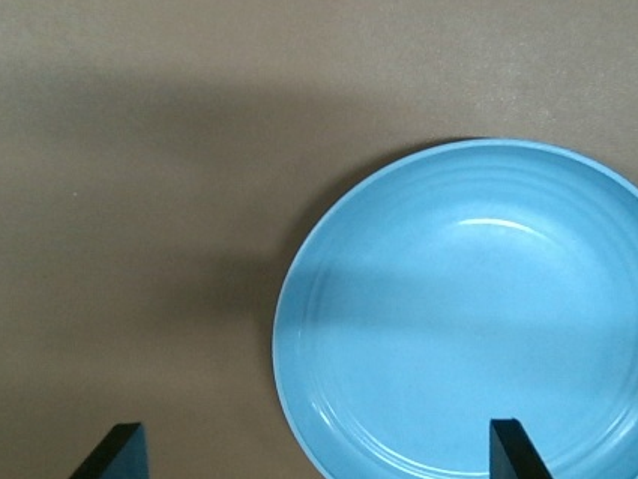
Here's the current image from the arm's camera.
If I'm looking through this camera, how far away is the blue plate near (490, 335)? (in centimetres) 28.1 centimetres from the camera.
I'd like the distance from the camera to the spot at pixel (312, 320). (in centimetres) The spot at pixel (312, 320) sits about 28.1 centimetres away.
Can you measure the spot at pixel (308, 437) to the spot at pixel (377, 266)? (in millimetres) Best guess: 89 millimetres.
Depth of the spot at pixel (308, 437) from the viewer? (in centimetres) 28.3 centimetres or so.
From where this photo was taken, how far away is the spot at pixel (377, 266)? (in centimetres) Its depth is about 27.7 centimetres.
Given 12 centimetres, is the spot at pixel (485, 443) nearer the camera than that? nope
